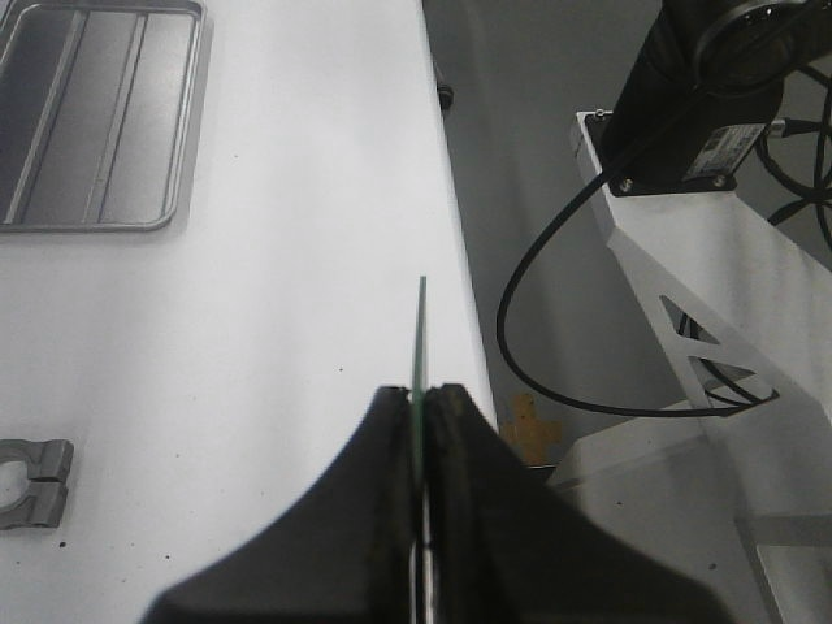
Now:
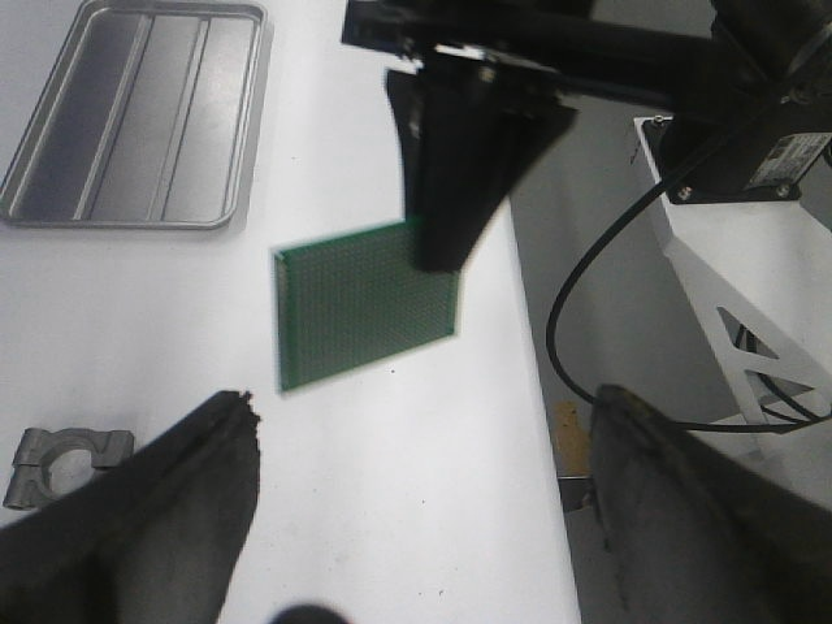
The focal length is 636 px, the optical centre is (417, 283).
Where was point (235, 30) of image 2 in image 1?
[174, 26]
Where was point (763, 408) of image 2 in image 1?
[708, 393]
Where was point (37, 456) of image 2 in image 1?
out of view
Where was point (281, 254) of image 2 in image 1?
moved
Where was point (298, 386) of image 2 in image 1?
moved
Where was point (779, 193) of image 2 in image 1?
[716, 183]
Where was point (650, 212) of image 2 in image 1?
[593, 203]
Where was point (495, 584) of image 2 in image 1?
hidden
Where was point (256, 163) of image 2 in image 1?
[198, 161]
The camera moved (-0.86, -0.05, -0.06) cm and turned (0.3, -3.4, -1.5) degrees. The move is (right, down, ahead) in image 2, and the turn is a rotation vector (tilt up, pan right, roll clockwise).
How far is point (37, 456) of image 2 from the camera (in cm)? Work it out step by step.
In image 1: out of view, so can't triangulate
Estimated depth ≈ 31.0 cm
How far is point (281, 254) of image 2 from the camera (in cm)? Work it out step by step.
In image 1: it moved, so can't triangulate
Estimated depth ≈ 20.2 cm
